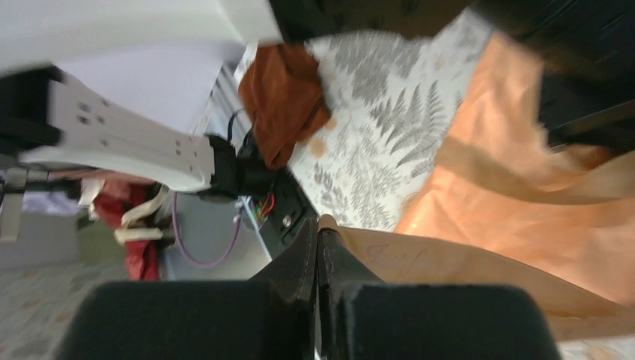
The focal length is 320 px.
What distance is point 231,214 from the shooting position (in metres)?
0.605

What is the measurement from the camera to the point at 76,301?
1901 millimetres

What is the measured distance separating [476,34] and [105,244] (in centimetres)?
254.0

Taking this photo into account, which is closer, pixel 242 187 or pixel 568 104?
pixel 568 104

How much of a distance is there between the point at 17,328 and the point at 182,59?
189.7cm

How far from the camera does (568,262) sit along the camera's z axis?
0.230 meters

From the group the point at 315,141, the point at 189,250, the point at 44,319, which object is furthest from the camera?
the point at 44,319

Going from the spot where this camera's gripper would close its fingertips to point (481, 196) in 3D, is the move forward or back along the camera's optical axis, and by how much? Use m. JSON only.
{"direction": "forward", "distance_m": 0.114}

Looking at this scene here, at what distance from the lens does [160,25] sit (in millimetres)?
122

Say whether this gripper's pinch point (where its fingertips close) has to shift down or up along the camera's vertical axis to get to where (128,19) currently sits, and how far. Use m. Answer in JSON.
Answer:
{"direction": "up", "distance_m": 0.079}

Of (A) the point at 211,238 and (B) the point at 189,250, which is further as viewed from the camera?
(B) the point at 189,250

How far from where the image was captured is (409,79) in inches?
14.40

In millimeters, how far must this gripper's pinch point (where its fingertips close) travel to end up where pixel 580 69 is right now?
146

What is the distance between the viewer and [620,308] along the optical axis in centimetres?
20.2

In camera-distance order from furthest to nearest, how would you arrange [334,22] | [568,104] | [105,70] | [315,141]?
[105,70] > [315,141] > [568,104] > [334,22]

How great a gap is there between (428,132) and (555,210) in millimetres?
145

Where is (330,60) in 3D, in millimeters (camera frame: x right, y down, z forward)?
(14, -174, 456)

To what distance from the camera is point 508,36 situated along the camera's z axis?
0.505ft

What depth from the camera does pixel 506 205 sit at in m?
0.254

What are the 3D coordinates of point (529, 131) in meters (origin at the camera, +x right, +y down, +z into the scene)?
(0.161, -0.040, 0.247)

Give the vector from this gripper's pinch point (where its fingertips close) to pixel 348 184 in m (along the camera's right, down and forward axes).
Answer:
(0.037, -0.017, 0.268)

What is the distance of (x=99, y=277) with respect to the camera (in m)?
2.090

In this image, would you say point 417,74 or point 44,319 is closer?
point 417,74

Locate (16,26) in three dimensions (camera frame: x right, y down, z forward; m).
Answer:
(-0.112, -0.058, 0.118)

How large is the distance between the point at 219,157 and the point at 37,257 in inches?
88.84

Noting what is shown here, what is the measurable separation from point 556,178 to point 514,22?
0.153m

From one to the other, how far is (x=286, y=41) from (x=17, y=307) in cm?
237.5
